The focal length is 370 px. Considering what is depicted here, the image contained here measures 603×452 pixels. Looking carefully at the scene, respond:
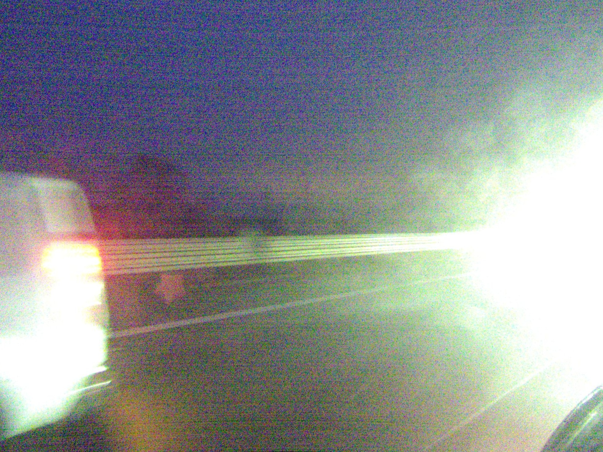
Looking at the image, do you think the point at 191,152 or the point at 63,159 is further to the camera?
the point at 191,152

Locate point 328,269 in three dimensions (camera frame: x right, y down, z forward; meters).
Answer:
(0.86, 1.34, 12.09)

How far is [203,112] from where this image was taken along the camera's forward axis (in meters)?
2.63

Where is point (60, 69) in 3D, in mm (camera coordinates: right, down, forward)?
(-1425, -890, 2152)

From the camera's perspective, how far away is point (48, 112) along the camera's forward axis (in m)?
2.12

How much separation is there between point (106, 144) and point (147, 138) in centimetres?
26

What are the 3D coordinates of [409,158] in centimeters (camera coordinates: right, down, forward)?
(80, -49, 281)

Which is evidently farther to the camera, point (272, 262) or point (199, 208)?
point (199, 208)

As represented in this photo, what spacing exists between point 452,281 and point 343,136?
8.22m

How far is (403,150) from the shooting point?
270 cm

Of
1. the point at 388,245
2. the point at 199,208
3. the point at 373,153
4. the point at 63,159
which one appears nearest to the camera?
the point at 63,159

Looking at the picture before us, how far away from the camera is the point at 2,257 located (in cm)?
200

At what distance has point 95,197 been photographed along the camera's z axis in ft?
7.75

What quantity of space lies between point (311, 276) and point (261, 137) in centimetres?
879

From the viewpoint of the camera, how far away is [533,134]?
8.13ft

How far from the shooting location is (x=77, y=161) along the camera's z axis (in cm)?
234

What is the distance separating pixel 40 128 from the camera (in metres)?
2.15

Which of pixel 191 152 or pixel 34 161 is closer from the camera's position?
pixel 34 161

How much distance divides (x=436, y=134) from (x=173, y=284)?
7911 mm

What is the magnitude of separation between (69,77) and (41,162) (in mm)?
520

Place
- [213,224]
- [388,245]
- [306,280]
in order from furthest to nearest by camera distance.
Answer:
[213,224] → [388,245] → [306,280]

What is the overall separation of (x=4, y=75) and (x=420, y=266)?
12.8 meters

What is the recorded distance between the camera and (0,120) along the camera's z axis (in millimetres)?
2052
